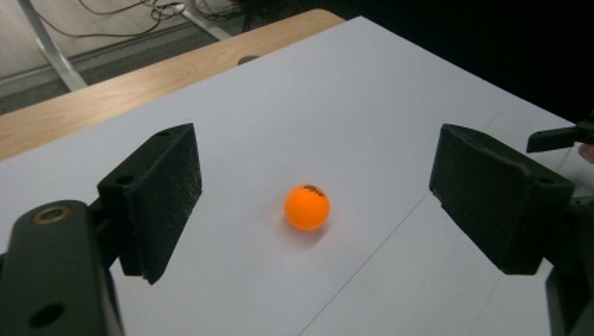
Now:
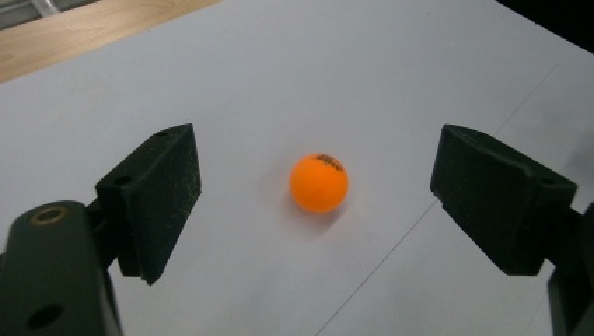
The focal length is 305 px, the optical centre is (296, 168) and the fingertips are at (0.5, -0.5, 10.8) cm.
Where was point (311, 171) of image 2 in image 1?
[299, 197]
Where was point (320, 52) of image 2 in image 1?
[308, 107]
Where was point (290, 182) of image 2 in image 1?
[284, 208]
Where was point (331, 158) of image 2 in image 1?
[315, 187]
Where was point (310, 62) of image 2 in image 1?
[300, 115]
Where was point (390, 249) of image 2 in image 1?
[366, 258]
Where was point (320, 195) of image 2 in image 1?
[307, 215]
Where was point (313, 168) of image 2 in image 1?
[301, 195]
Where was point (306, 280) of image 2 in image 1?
[297, 284]
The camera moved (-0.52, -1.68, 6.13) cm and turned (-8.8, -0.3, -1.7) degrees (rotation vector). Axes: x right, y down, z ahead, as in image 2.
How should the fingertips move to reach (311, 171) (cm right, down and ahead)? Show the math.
Same point in image 1: (299, 197)
Lens distortion: small
Corrected for the turn = (299, 197) rotated by (8.8, 0.3, 1.7) degrees = (300, 150)
Disparity in y = 150 - 171 = -21 px
Pixels from centre = 150 - 168 = -18 px
Depth = (focal length * move down - pixels from centre * move ahead) / disparity = (305 * (-1.68) - (-18) * 6.13) / (-21) = (-512.4 - (-110.34)) / (-21) = -402.06 / (-21) = 19.1 cm
Right of the camera = (x - centre x) * depth / focal length = (311 - 296) * 19.1 / 305 = 0.9 cm
Down from the camera = (y - centre y) * depth / focal length = (171 - 168) * 19.1 / 305 = 0.2 cm
Offset = (right, down, depth) - fingertips = (0.9, 0.2, 19.1) - (0.5, -0.5, 10.8) = (0.4, 0.7, 8.3) cm
If I closed now, would that point be between the fingertips? no
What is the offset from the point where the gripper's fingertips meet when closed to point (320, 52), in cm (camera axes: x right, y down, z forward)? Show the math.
Same point in image 1: (308, 107)
Lens distortion: small
Corrected for the turn = (308, 107) rotated by (8.8, 0.3, 1.7) degrees = (313, 57)
Disparity in x = 313 - 320 = -7 px, too small to triangulate
Estimated depth ≈ 30.9 cm
Right of the camera = (x - centre x) * depth / focal length = (320 - 296) * 30.9 / 305 = 2.4 cm
Down from the camera = (y - centre y) * depth / focal length = (52 - 168) * 30.9 / 305 = -11.8 cm
Offset = (right, down, depth) - fingertips = (2.4, -11.8, 30.9) - (0.5, -0.5, 10.8) = (1.9, -11.3, 20.1) cm
If I closed now, would that point be between the fingertips? no
